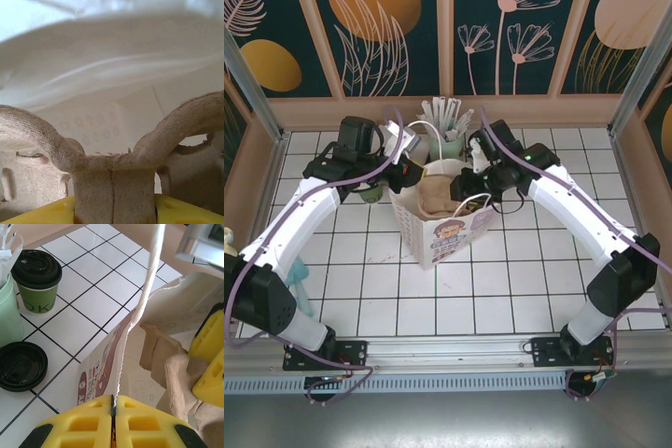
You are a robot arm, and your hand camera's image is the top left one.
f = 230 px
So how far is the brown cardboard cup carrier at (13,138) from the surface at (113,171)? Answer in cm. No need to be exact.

Somewhere around 4 cm.

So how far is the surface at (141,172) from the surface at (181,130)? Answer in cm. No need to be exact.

Somewhere around 2 cm.

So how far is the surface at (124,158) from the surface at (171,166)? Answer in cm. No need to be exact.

Somewhere around 3 cm.

